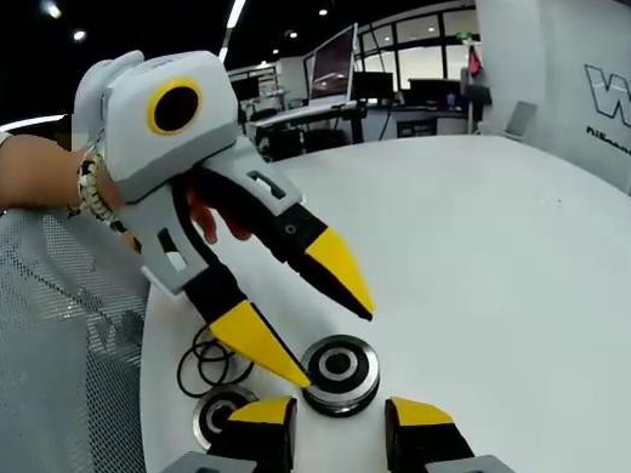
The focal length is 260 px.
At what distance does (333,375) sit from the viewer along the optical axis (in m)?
0.11

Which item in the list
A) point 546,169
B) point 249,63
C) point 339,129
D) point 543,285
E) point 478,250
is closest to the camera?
point 543,285

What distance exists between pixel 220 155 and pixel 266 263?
123 millimetres

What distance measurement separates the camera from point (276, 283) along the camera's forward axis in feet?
0.68

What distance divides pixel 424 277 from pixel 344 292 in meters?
0.09

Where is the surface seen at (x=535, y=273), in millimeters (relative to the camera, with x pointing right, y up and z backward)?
(192, -25, -163)

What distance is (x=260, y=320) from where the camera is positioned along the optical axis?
0.10 m

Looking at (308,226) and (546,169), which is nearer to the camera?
(308,226)

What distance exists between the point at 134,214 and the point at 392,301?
0.17 metres

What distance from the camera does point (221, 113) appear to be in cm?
10.5

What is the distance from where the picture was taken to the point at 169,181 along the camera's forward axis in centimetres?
11.2

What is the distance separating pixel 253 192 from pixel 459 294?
15.6 cm

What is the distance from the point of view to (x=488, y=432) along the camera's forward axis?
8.0 centimetres

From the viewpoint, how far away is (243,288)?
208 mm

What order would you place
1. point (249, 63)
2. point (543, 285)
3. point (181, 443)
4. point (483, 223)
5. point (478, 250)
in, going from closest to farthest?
point (181, 443), point (543, 285), point (478, 250), point (483, 223), point (249, 63)

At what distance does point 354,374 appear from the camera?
0.366 ft

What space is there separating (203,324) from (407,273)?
0.17m

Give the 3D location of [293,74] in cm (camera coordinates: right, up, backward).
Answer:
(-49.0, 305.2, -413.1)

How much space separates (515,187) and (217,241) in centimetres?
43.1

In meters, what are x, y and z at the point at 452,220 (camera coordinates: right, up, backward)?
(0.145, 0.021, -0.249)

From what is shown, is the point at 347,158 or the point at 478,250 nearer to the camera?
the point at 478,250

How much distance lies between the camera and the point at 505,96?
1.41 m
